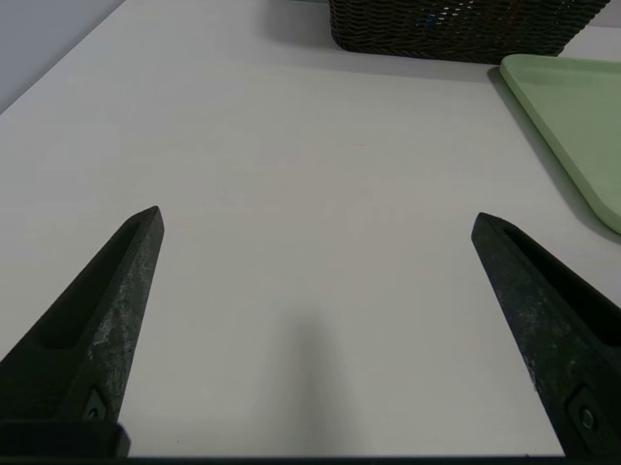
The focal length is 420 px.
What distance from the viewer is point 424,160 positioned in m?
0.312

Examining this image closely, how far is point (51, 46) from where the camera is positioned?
1.240ft

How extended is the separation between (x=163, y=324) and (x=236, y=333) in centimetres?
3.5

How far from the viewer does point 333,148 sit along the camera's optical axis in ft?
1.027

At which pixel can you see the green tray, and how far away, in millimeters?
(615, 130), 367 millimeters

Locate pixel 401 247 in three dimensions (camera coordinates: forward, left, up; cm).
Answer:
(24.6, -5.2, -0.9)

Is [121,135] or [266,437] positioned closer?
[266,437]

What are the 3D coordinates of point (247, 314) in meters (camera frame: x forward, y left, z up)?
(0.203, 0.031, -0.040)

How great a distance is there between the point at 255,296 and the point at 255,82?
0.786 ft

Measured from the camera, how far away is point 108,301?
80 millimetres

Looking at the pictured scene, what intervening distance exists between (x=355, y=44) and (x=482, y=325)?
0.331 m

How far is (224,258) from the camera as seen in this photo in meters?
0.227

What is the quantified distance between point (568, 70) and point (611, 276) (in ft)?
0.950

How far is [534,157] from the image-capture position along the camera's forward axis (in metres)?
0.327

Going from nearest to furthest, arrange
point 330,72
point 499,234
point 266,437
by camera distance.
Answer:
point 499,234 → point 266,437 → point 330,72

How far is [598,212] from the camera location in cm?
27.8

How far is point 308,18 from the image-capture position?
1.674 ft

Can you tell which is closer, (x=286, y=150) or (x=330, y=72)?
(x=286, y=150)
